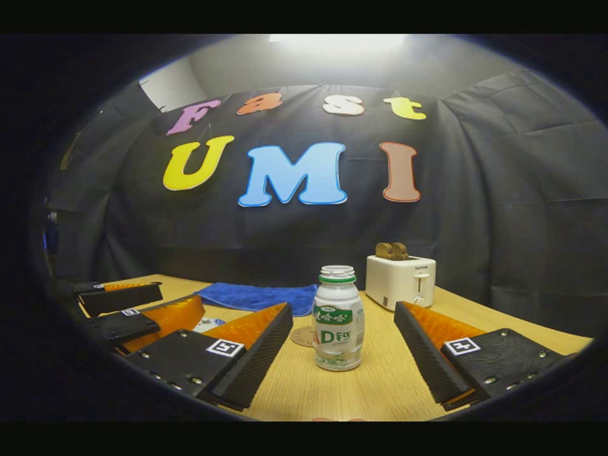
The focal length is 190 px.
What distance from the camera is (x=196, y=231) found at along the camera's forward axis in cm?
63.8

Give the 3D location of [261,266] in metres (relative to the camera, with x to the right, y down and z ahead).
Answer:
(-0.148, 0.146, 0.630)

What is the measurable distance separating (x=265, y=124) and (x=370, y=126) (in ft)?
1.413

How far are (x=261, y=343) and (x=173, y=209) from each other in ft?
2.373

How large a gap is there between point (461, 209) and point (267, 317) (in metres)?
0.800

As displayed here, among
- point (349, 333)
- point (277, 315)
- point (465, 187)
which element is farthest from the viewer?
point (465, 187)

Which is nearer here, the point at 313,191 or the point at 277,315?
the point at 277,315

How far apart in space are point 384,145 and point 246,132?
551 mm

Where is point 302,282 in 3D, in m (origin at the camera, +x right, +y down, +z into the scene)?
(-0.008, 0.206, 0.620)

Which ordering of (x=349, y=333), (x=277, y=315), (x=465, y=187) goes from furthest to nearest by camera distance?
(x=465, y=187), (x=349, y=333), (x=277, y=315)

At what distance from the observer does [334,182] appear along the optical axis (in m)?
0.620

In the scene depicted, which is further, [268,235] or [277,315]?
[268,235]

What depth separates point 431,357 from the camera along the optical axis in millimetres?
53

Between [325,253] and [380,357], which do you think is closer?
[380,357]

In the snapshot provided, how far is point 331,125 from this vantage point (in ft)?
2.096

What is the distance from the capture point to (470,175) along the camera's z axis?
21.86 inches

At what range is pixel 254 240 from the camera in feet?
2.076

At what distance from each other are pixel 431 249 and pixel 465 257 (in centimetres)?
18.8

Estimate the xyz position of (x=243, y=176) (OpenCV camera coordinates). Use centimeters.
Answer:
(-23.7, -22.7, 68.5)

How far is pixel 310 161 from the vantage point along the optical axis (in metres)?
0.631

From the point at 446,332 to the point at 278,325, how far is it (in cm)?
10.7

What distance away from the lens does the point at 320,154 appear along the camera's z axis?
2.062 feet

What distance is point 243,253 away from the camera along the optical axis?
63.5cm
